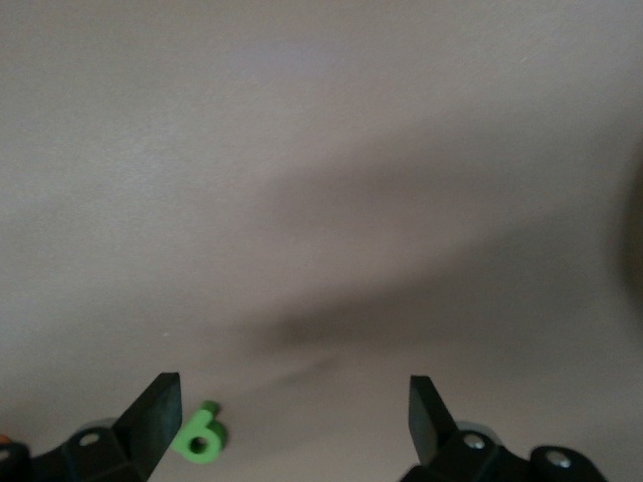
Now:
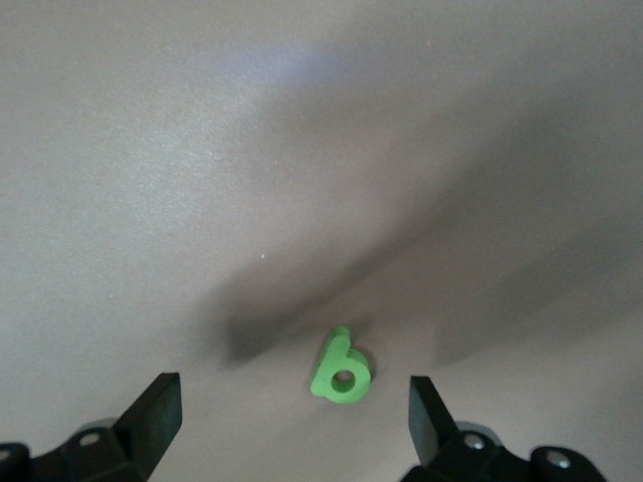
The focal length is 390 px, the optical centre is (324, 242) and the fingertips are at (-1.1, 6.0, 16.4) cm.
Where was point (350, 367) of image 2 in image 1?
[207, 436]
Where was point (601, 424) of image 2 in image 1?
out of view
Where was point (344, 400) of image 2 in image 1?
[195, 459]
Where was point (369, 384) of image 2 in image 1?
[218, 452]
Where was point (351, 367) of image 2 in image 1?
[207, 435]
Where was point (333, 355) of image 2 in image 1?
[195, 423]
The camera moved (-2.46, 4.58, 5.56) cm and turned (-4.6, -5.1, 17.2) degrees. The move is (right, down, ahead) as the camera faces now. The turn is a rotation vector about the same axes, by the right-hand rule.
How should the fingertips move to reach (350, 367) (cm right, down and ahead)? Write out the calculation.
Match in image 1: (207, 436)
Lens distortion: small
Corrected for the turn = (207, 436) rotated by (4.6, 5.1, -17.2) degrees = (301, 415)
Parallax in x = 301 - 350 = -49 px
Pixels from centre = 301 - 324 = -23 px
Depth = (focal length · move right - pixels from centre · move ahead) / parallax = (390 · (-2.46) - (-23) · 5.56) / (-49) = (-959.4 - (-127.88)) / (-49) = -831.52 / (-49) = 17.0 cm
Right of the camera = (x - centre x) · depth / focal length = (350 - 324) · 17.0 / 390 = 1.1 cm
Down from the camera = (y - centre y) · depth / focal length = (367 - 242) · 17.0 / 390 = 5.4 cm
From the fingertips = (right, down, depth) - fingertips = (1.1, 5.4, 17.0) - (-1.1, 6.0, 16.4) = (2.2, -0.6, 0.6) cm
Would the fingertips close on that exact spot? maybe
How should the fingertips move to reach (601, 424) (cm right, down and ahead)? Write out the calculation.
Match in image 1: out of view, so can't triangulate
Depth by eye ≈ 18.0 cm
Right of the camera ≈ 13.0 cm
Down from the camera ≈ 8.5 cm
From the fingertips = (right, down, depth) - fingertips = (13.0, 8.5, 18.0) - (-1.1, 6.0, 16.4) = (14.1, 2.5, 1.6) cm
Would the fingertips close on that exact spot? no
